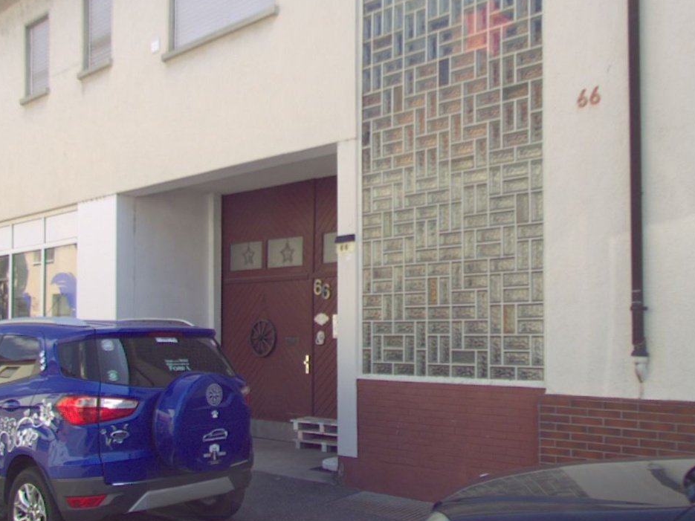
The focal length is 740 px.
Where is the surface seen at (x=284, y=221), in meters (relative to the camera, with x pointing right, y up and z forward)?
(-0.89, 0.51, 10.39)

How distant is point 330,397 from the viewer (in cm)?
961

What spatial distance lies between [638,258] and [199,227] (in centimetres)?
706

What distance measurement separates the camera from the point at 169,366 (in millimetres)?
5658

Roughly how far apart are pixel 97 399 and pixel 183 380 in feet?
1.87

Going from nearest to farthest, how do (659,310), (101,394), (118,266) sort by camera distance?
(101,394) → (659,310) → (118,266)

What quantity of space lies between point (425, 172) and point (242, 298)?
4805 mm

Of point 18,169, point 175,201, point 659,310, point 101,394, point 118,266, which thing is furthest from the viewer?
point 18,169

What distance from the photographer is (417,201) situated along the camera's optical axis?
6886 mm

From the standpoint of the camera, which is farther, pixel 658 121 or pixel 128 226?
pixel 128 226

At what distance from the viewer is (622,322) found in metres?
5.43

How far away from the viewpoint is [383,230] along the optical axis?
22.9ft

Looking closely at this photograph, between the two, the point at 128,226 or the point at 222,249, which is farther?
the point at 222,249

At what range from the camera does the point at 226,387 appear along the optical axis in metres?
4.95

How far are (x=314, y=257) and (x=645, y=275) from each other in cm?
532

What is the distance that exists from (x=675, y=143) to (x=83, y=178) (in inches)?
311

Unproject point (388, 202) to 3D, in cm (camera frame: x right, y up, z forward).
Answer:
(40, 55, 745)

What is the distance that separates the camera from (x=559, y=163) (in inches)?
230

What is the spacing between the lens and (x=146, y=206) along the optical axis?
1028 cm

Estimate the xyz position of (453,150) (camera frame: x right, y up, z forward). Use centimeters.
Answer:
(93, 94, 669)

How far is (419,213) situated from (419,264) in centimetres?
44

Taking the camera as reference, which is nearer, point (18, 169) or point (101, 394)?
point (101, 394)

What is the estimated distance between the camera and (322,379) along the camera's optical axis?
31.9 feet
